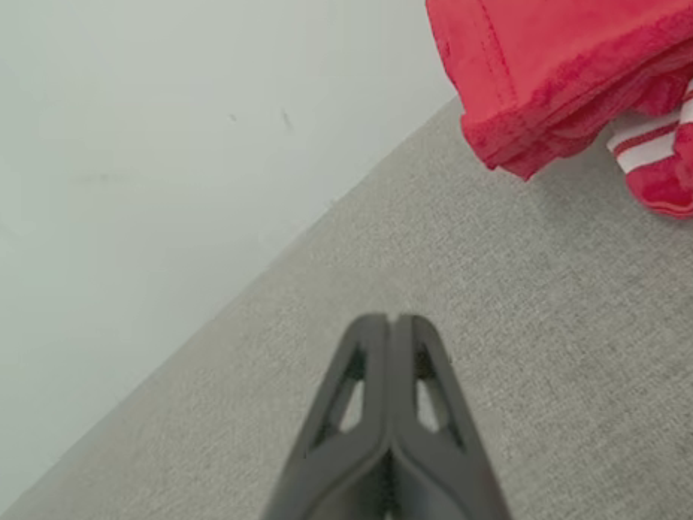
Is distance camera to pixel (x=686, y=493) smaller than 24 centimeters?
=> Yes.
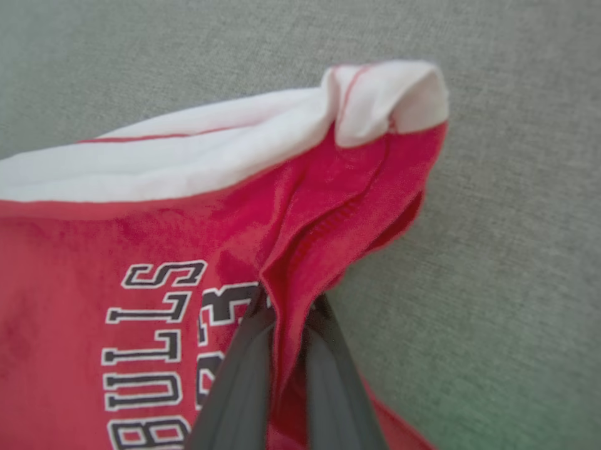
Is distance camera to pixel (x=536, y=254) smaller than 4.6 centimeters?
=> No.
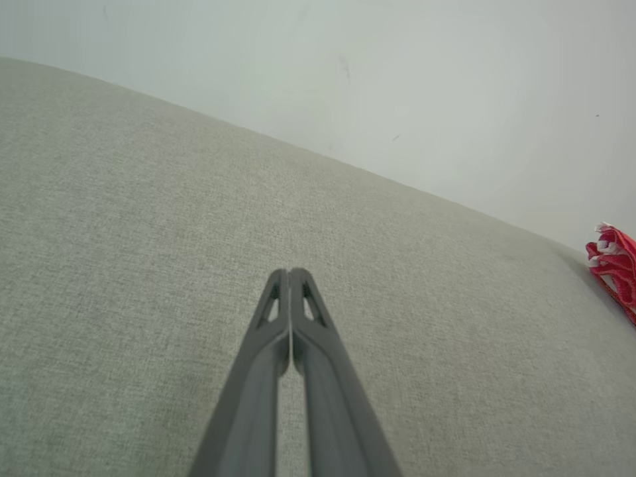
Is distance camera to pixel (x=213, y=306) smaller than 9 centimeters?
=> No.
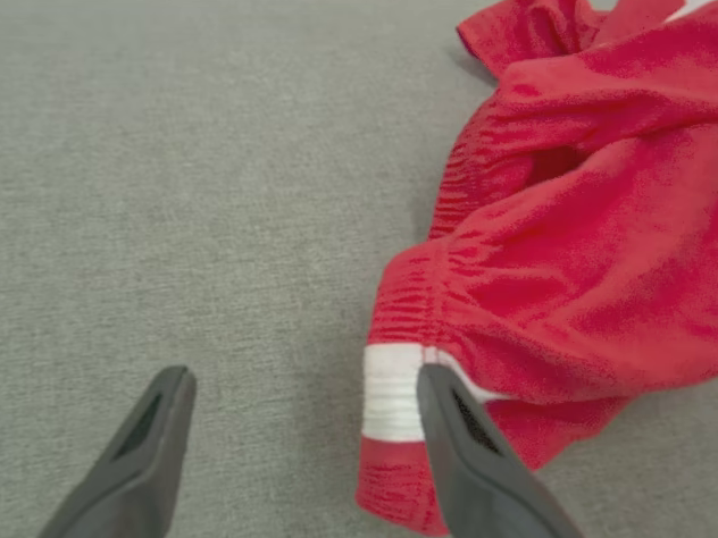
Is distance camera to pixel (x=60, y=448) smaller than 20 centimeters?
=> Yes.
